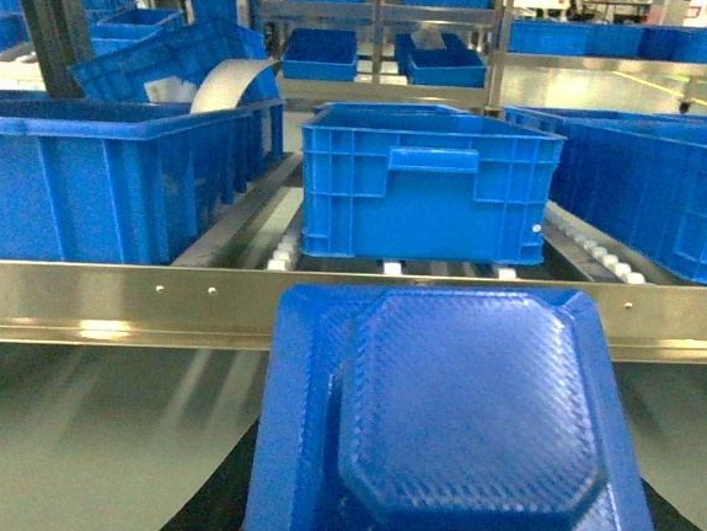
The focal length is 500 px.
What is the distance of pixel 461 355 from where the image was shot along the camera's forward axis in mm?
66

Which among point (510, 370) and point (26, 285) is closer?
point (510, 370)

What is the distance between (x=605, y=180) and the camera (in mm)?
785

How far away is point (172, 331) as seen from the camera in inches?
22.66

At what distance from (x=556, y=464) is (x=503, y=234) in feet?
1.880

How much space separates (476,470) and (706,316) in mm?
624

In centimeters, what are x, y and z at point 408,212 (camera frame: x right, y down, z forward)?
(6.7, -6.4, 60.4)

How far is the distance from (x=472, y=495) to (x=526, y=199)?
0.575m

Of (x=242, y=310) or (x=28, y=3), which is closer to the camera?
(x=242, y=310)

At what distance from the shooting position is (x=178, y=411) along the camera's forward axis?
0.902 meters

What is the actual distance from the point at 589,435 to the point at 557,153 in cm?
57.3

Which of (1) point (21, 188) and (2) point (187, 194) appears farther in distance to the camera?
(2) point (187, 194)

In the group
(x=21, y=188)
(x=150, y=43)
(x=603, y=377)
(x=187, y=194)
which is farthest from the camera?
(x=150, y=43)

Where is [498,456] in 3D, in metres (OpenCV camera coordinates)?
(0.018, 0.024, 0.061)

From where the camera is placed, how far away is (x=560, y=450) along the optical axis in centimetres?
6.1

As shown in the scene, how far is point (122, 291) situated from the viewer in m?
0.556

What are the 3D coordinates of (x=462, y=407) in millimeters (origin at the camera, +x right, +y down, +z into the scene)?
(14, 19, 64)

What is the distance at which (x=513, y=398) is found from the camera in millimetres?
64

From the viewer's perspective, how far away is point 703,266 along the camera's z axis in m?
0.577

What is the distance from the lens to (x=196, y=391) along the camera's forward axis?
0.952 meters

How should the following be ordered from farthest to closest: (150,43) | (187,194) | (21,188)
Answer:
(150,43), (187,194), (21,188)
